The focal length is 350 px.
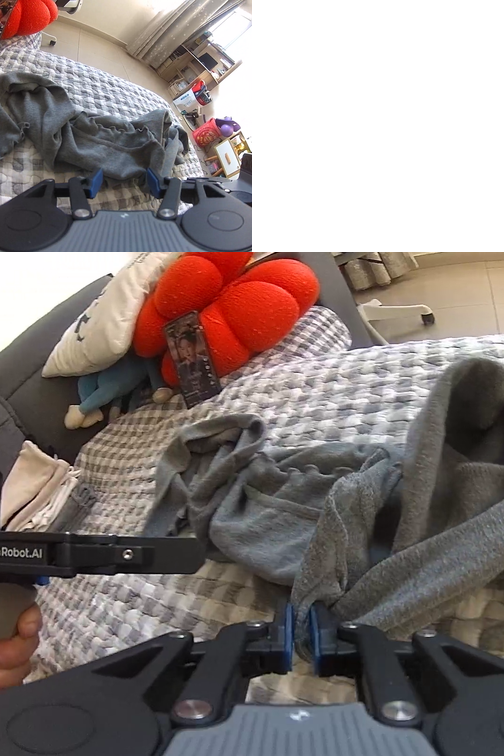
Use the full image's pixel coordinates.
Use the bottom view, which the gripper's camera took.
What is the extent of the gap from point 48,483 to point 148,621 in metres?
0.40

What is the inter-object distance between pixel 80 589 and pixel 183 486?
0.22 meters

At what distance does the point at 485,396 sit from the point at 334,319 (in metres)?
0.66

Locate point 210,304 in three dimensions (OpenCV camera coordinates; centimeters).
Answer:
(-8.9, -38.0, 59.3)

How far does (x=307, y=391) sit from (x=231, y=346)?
0.21m

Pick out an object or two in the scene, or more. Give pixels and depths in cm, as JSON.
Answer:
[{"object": "red flower cushion", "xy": [237, 304], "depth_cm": 52.4}, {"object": "portrait card", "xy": [192, 357], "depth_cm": 55.0}, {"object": "white pillow", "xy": [115, 309], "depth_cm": 58.7}, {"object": "blue plush toy", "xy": [115, 389], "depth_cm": 75.5}]

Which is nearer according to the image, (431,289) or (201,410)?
(201,410)

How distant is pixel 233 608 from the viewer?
0.833 ft

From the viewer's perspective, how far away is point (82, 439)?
2.599 ft

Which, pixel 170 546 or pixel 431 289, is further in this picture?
pixel 431 289

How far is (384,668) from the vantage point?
0.209 ft

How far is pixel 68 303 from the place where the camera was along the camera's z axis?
0.88 metres

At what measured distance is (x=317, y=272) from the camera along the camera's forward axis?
0.69m

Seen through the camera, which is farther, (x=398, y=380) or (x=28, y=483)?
(x=28, y=483)

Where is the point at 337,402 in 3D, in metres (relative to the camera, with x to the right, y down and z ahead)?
(0.088, -0.109, 0.356)

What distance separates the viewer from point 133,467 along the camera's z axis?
1.926 feet

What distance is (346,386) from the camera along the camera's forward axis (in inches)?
14.38

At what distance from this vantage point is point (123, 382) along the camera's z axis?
2.501 feet
